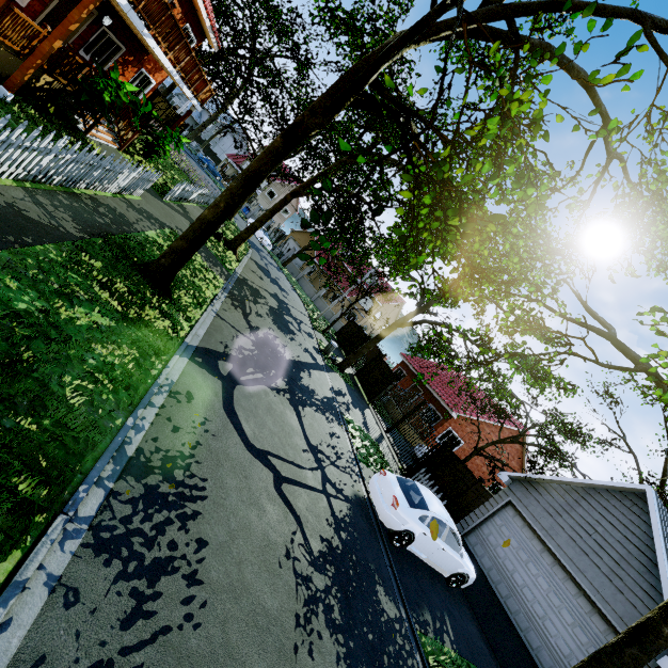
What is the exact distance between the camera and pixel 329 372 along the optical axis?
19.0 meters

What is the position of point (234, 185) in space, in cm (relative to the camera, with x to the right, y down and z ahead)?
(-232, -345, 794)

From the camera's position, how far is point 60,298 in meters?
5.16

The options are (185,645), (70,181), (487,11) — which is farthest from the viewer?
(70,181)

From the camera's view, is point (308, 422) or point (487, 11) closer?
point (487, 11)

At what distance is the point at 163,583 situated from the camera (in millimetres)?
3607

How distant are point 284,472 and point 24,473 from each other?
4.74 metres

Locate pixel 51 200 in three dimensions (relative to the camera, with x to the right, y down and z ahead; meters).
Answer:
(-5.77, -2.73, 6.99)

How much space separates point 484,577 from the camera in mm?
12064

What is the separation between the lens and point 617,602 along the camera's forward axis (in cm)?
971

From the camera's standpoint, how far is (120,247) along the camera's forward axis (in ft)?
26.4

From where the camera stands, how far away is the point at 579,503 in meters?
12.0

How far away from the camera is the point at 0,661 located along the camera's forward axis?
2361mm

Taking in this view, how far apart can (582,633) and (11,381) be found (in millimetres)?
14729

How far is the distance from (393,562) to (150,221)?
1241 centimetres

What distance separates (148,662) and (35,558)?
1346 mm

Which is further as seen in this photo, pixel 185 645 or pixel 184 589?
pixel 184 589

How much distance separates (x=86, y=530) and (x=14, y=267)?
12.7 ft

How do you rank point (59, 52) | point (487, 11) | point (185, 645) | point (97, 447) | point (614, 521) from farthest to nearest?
point (614, 521) → point (59, 52) → point (487, 11) → point (97, 447) → point (185, 645)

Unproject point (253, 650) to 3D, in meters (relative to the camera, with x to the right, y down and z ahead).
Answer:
(-0.92, 3.61, 3.90)

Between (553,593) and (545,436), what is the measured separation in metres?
5.49

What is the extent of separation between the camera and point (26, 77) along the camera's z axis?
26.8 ft

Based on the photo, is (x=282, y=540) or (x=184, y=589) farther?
(x=282, y=540)
